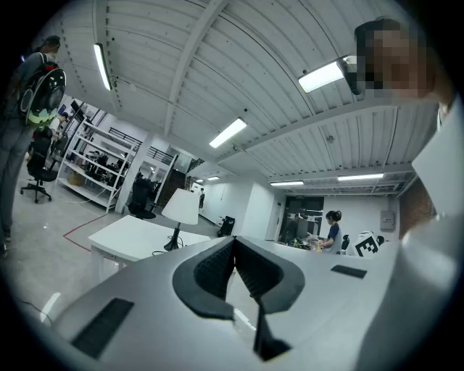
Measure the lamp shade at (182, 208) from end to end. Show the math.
True span: about 17.0 cm
Opposite edges: (178, 221), (188, 191)
Span in pixels = sqrt((188 - 178)^2 + (221 - 191)^2) = 32 px
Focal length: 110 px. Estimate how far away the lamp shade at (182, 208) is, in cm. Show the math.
Distance from the camera = focal length * true span / span in pixels = 110 * 17.0 / 32 = 58.4 cm
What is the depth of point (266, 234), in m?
4.153
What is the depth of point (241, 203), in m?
3.906
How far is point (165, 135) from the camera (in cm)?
297.6
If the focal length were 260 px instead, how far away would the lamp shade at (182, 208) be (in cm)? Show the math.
Distance from the camera = focal length * true span / span in pixels = 260 * 17.0 / 32 = 138.1 cm
